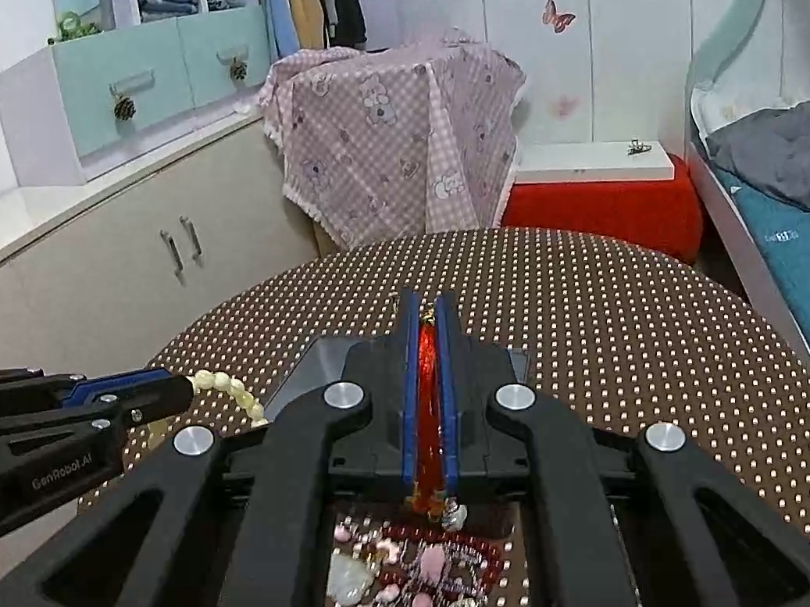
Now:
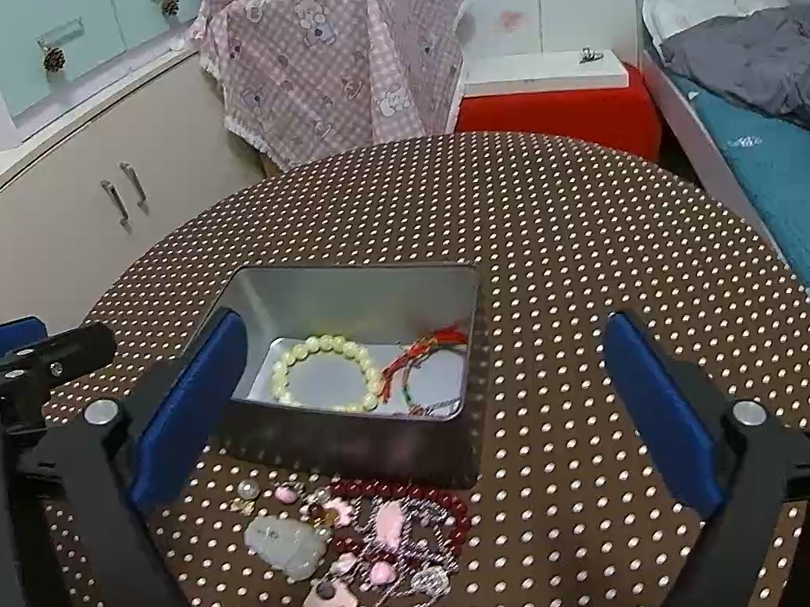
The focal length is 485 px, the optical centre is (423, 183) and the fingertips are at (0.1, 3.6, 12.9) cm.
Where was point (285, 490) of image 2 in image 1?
[341, 530]
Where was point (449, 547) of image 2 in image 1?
[482, 584]
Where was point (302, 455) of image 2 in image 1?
[358, 502]
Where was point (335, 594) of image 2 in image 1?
out of view
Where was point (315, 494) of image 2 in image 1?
[368, 535]
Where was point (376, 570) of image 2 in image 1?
[417, 600]
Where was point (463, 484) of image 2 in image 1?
[499, 534]
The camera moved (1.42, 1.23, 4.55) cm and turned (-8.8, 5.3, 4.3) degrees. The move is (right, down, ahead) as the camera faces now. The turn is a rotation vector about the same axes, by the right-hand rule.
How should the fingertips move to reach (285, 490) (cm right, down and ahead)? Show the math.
Match in image 1: (341, 530)
Lens distortion: too large to triangulate
Depth by eye ≈ 19.7 cm
Right of the camera ≈ -6.8 cm
Down from the camera ≈ 15.1 cm
From the fingertips = (right, down, depth) - fingertips = (-6.8, 15.1, 19.7) - (0.1, 3.6, 12.9) = (-6.9, 11.5, 6.8) cm
If I closed now, would that point be between the fingertips? no
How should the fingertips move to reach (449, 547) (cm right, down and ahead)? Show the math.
Match in image 1: (482, 584)
Lens distortion: too large to triangulate
Depth by eye ≈ 16.8 cm
Right of the camera ≈ 1.2 cm
Down from the camera ≈ 15.9 cm
From the fingertips = (right, down, depth) - fingertips = (1.2, 15.9, 16.8) - (0.1, 3.6, 12.9) = (1.1, 12.3, 3.9) cm
If I closed now, would that point be between the fingertips? no
